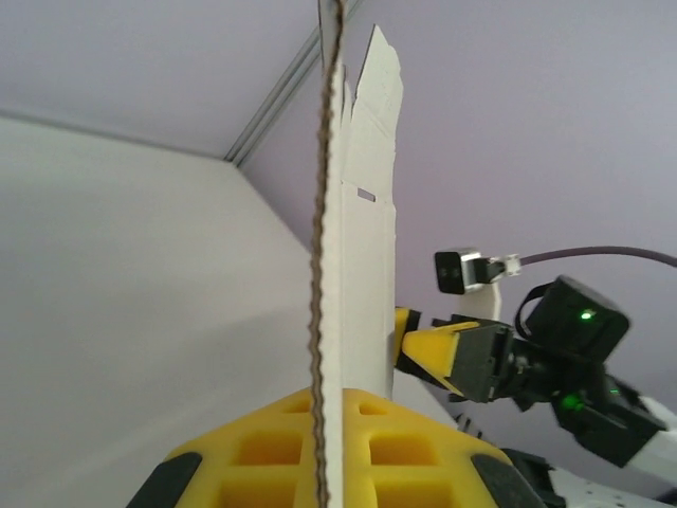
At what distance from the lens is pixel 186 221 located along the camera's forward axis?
61.3 centimetres

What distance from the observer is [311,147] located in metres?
0.893

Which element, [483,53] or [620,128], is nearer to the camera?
[620,128]

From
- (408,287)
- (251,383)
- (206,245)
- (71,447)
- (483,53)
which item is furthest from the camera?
(408,287)

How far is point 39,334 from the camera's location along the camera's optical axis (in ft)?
1.144

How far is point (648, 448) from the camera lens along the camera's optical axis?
1.074ft

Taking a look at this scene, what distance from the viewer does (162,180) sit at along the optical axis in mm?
650

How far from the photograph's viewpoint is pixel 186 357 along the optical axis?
0.434m

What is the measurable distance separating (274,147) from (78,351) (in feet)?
2.196

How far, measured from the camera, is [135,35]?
2.032 ft

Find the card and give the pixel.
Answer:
(360, 212)

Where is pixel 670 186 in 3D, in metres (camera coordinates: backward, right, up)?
(-0.601, 0.491, 0.098)

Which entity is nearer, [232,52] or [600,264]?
[600,264]

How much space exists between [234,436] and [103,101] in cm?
75.3

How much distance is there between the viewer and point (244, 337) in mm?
514

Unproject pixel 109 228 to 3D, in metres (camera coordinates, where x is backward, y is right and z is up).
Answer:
(-0.496, -0.271, 0.031)

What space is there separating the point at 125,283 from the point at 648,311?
2.402 feet

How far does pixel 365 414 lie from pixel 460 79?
2.521 ft
